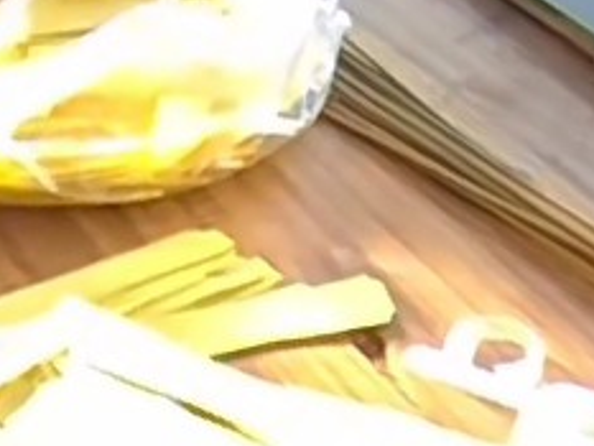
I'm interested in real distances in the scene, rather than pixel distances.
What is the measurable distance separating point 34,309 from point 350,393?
13.1cm

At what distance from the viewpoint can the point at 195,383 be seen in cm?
55.0

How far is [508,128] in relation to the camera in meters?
0.676

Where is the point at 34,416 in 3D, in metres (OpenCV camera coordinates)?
(-0.096, 0.071, 0.544)

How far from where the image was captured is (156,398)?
0.547m

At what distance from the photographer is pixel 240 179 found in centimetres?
65.3

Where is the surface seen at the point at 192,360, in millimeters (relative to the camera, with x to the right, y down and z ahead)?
(-39, 52, 557)

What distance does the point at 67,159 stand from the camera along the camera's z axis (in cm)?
60.5

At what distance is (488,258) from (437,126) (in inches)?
3.68

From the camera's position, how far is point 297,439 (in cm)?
53.2

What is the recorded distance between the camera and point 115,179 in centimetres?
61.3

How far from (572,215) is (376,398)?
0.462 feet

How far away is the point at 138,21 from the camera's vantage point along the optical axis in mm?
640

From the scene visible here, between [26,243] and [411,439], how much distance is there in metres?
0.194

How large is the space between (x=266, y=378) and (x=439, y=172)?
0.148m

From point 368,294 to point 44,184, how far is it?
14.1cm

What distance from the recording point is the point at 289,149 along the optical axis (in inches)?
26.32

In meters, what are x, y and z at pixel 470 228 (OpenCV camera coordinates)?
(0.076, 0.002, 0.624)
